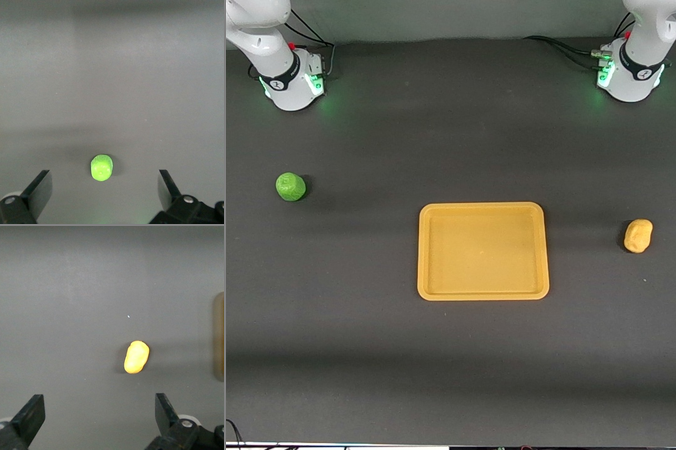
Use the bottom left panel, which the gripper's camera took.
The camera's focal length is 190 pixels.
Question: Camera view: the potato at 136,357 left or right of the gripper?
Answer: right

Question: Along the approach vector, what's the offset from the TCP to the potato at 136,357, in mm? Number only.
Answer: 334

